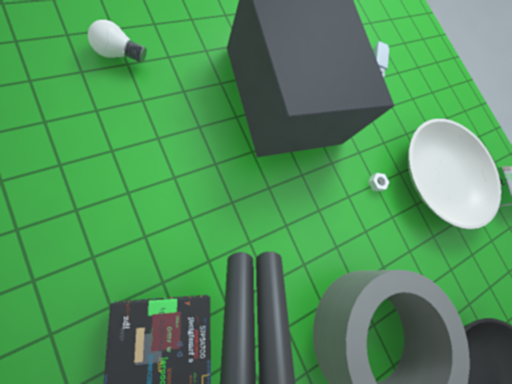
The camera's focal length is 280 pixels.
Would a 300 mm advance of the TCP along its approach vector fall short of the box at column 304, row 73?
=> no
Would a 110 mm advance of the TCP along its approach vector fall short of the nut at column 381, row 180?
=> yes
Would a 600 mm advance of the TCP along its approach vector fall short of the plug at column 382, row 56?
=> no
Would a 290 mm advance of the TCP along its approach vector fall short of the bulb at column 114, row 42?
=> no
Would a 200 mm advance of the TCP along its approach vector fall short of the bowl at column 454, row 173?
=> no
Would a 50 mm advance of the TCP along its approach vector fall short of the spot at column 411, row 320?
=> no
